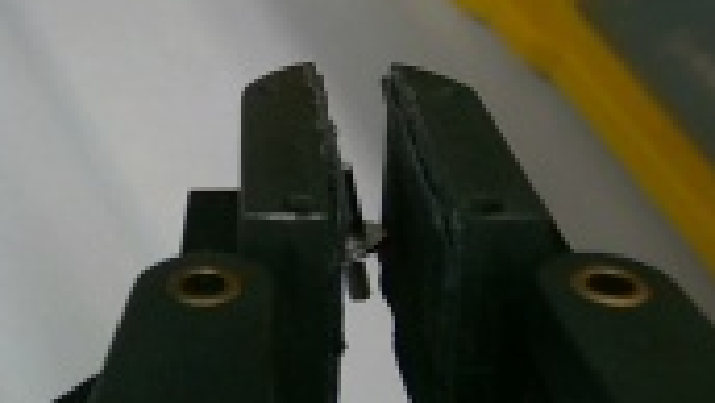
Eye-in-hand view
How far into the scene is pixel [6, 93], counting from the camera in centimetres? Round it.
Pixel [6, 93] sits 25 cm from the camera.

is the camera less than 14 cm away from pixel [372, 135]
No.

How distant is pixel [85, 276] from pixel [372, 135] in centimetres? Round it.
A straight line from pixel [372, 135] to pixel [85, 276] would be 9 cm long.

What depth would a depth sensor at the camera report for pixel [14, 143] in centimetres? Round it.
Relative to the camera, pixel [14, 143] sits at a depth of 25 cm.

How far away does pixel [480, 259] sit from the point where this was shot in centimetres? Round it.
Pixel [480, 259] appears at a camera distance of 7 cm.

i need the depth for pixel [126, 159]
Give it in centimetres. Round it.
Along the camera's viewing axis, pixel [126, 159] is 25 cm out.

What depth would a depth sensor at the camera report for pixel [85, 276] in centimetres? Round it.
The distance from the camera to pixel [85, 276] is 24 cm.

